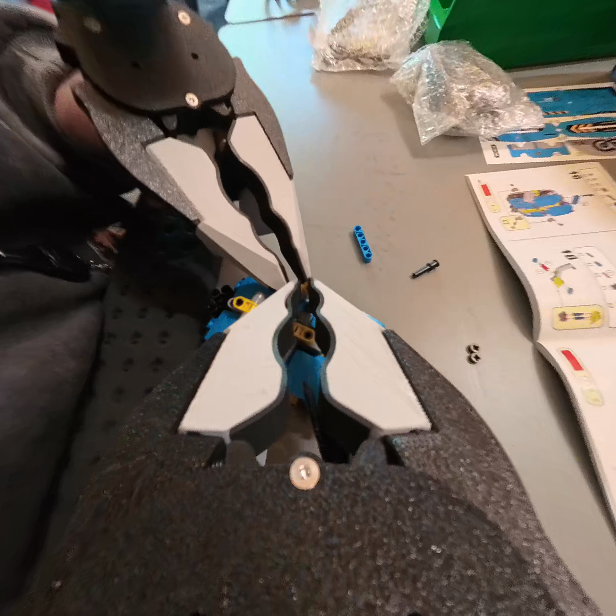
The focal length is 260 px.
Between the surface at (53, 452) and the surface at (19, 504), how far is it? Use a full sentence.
In the real scene, the surface at (19, 504) and the surface at (53, 452) are separated by 26 mm, point to point.

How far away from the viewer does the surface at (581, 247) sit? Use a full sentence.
Relative to the camera, the surface at (581, 247) sits at a depth of 211 mm.

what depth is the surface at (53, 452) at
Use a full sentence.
Measured from the camera, the surface at (53, 452) is 163 mm away.

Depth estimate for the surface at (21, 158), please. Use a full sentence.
The estimated depth of the surface at (21, 158) from the camera is 160 mm.

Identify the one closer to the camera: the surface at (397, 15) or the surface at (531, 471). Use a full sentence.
In the comparison between the surface at (397, 15) and the surface at (531, 471), the closer to the camera is the surface at (531, 471).

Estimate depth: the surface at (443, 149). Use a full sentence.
By my estimate, the surface at (443, 149) is 291 mm from the camera.

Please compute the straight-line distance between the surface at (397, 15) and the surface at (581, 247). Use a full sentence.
Measured in 3D, the distance from the surface at (397, 15) to the surface at (581, 247) is 363 mm.

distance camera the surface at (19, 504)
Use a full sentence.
Along the camera's viewing axis, the surface at (19, 504) is 146 mm out.

